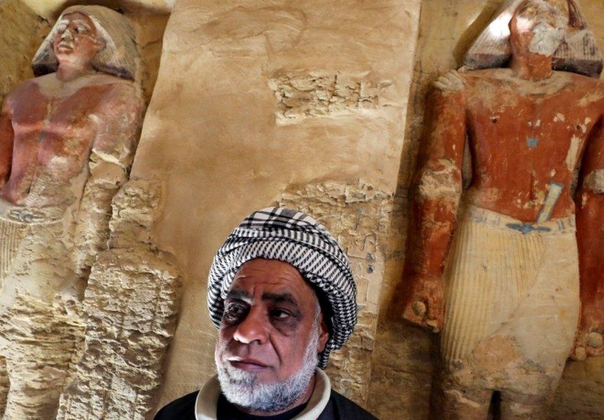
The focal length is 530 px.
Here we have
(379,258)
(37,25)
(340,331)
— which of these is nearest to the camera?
(340,331)

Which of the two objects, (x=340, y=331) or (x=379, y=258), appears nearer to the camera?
(x=340, y=331)

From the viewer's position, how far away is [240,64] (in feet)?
7.51

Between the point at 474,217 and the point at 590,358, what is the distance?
761mm

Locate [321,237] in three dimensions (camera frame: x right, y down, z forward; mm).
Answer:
(50, 74, 1412)

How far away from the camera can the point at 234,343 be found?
1319 millimetres

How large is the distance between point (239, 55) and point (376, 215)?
37.2 inches

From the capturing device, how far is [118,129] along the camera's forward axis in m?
2.52

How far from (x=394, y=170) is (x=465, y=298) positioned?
61 cm

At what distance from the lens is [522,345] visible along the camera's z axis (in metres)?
2.06

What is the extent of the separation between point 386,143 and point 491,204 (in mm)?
544

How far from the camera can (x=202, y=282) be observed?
2.06m

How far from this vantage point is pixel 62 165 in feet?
8.22

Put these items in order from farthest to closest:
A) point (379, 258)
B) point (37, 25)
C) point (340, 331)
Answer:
point (37, 25), point (379, 258), point (340, 331)

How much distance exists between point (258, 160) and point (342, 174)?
35 centimetres

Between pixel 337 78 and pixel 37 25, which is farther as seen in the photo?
pixel 37 25

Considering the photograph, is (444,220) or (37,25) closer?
(444,220)

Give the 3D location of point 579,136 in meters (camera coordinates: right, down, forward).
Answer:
(1.14, -0.30, 2.23)

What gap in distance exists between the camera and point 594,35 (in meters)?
2.48

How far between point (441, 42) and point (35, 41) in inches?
90.6

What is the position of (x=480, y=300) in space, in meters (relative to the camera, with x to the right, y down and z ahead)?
(0.71, 0.36, 2.14)

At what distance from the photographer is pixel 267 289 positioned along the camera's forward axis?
1342mm

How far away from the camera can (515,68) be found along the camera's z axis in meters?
2.39
